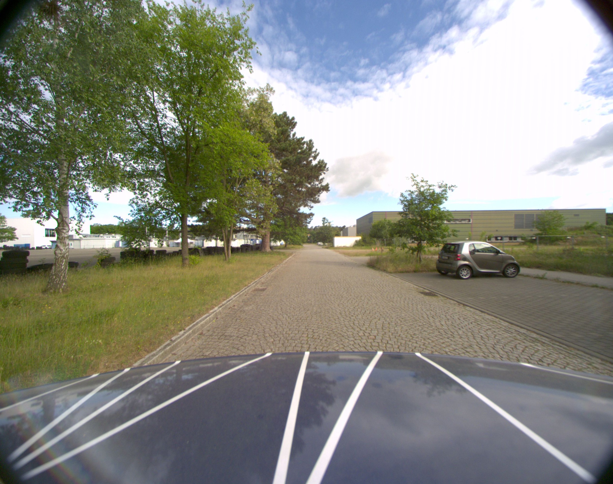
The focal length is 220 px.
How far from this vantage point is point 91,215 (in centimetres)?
827

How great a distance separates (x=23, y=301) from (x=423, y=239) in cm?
1502

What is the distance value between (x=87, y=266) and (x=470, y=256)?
16.5 m

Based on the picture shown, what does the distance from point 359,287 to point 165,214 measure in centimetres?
1009

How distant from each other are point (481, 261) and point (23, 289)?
15.2 metres

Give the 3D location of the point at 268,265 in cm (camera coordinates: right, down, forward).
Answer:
(-249, 135, 1362)

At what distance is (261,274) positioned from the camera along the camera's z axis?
1048cm

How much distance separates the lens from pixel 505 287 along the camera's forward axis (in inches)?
305

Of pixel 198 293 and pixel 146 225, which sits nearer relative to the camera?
pixel 198 293

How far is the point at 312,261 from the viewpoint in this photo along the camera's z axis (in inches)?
707

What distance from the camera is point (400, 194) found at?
12.8m

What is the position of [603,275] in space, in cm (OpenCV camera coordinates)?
(1155, 122, 840)

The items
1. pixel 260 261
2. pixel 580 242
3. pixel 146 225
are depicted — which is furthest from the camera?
pixel 580 242

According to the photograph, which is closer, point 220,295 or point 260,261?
point 220,295

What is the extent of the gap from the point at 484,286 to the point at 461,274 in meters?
0.85

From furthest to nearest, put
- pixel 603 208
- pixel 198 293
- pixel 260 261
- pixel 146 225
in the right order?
1. pixel 603 208
2. pixel 260 261
3. pixel 146 225
4. pixel 198 293

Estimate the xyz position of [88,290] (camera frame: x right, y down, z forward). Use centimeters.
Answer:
(-627, 131, 616)

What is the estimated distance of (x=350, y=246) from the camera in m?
49.8

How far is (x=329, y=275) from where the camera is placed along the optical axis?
10718 millimetres

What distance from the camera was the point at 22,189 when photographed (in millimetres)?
4961

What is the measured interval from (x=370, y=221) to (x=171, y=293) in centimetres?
6585

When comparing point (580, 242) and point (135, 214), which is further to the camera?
point (580, 242)

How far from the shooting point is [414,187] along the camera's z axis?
12.5 m
